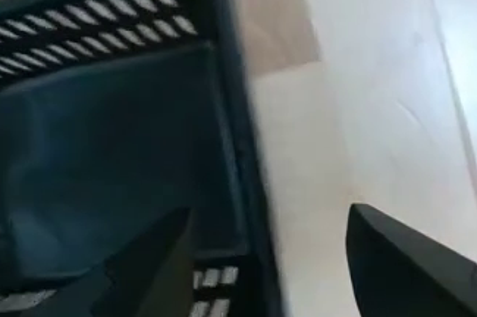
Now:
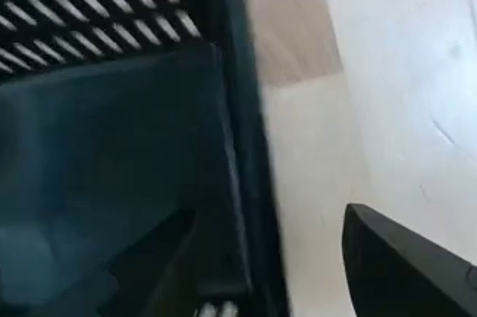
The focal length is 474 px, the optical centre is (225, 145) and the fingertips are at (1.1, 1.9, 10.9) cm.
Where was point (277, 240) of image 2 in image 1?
[267, 215]
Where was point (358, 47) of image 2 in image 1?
[334, 38]
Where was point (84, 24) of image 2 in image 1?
[93, 28]
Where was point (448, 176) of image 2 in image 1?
[415, 150]
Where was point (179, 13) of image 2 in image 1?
[177, 17]
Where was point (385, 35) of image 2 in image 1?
[357, 27]
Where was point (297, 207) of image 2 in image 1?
[285, 183]
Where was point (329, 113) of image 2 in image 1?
[310, 97]
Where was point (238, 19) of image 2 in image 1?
[228, 21]
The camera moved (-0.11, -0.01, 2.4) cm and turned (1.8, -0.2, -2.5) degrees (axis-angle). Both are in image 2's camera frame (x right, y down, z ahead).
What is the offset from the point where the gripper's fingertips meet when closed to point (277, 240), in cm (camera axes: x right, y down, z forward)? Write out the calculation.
Same point in image 1: (267, 215)
Lens distortion: small
Without the rotation = (267, 215) rotated by (-1.8, 0.2, 2.5) degrees = (265, 232)
Parallax in x = 265 - 277 = -12 px
Pixels from centre = 265 - 225 = 40 px
Depth = (focal length × move right - pixels from centre × move ahead) / parallax = (474 × (-0.11) - 40 × 2.4) / (-12) = (-52.14 - 96) / (-12) = -148.14 / (-12) = 12.3 cm
Right of the camera = (x - centre x) × depth / focal length = (277 - 225) × 12.3 / 474 = 1.3 cm
Down from the camera = (y - centre y) × depth / focal length = (240 - 145) × 12.3 / 474 = 2.5 cm
Offset = (right, down, depth) - fingertips = (1.3, 2.5, 12.3) - (1.1, 1.9, 10.9) = (0.2, 0.6, 1.4) cm
Would the fingertips close on that exact spot? maybe
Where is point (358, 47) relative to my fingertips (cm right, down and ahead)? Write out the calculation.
Same point in image 1: (334, 38)
Lens distortion: small
Without the rotation = (334, 38) rotated by (-1.8, 0.2, 2.5) degrees = (339, 58)
Parallax in x = 339 - 358 = -19 px
Pixels from centre = 339 - 225 = 114 px
Depth = (focal length × move right - pixels from centre × move ahead) / parallax = (474 × (-0.11) - 114 × 2.4) / (-19) = (-52.14 - 273.6) / (-19) = -325.74 / (-19) = 17.1 cm
Right of the camera = (x - centre x) × depth / focal length = (358 - 225) × 17.1 / 474 = 4.8 cm
Down from the camera = (y - centre y) × depth / focal length = (47 - 145) × 17.1 / 474 = -3.5 cm
Offset = (right, down, depth) - fingertips = (4.8, -3.5, 17.1) - (1.1, 1.9, 10.9) = (3.7, -5.4, 6.2) cm
Would the fingertips close on that exact spot? no
